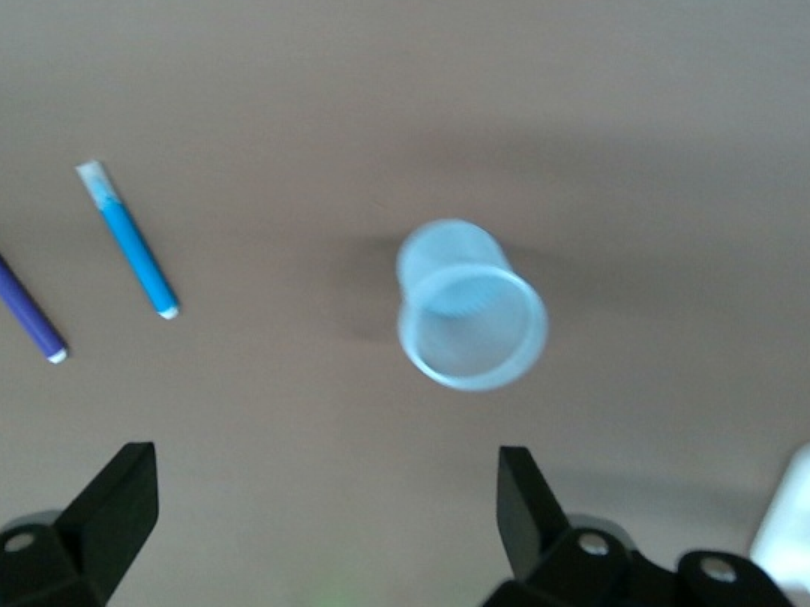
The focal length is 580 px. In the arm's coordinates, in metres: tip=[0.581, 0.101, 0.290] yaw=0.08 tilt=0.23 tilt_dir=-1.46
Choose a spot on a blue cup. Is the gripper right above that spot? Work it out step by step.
Blue cup: at (471, 309)
Spot straight below the gripper: (351, 197)
Gap right in the picture ≈ 0.096 m
Gap up in the picture ≈ -0.094 m
Picture right, in the arm's axes = (cos(yaw), sin(yaw)) = (cos(0.08), sin(0.08)) = (0.997, 0.080)
Picture up, in the arm's axes = (-sin(yaw), cos(yaw)) = (-0.080, 0.997)
Move = gap right × picture right + gap up × picture up = 0.096 × (0.997, 0.080) + (-0.094) × (-0.080, 0.997) = (0.103, -0.086) m
Goal = tip + move = (0.581, 0.101) + (0.103, -0.086) = (0.684, 0.015) m
Length of the move = √(0.103² + (-0.086)²) = 0.134 m
Lined up (within 0.02 m)? 0.134 ≥ 0.02, so no
